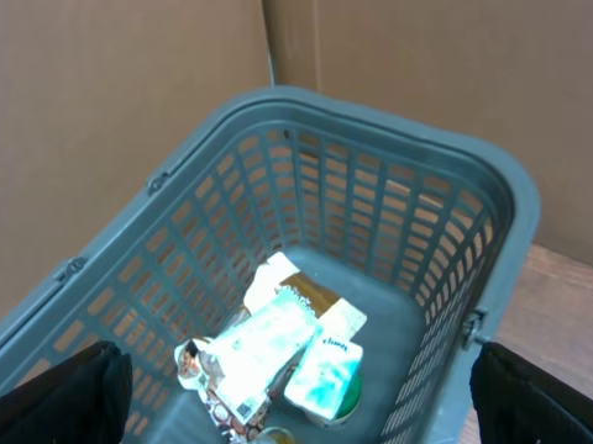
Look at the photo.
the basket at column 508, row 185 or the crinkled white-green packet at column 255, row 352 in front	The basket.
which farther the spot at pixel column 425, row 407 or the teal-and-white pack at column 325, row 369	The teal-and-white pack at column 325, row 369.
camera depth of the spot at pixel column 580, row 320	53 cm.
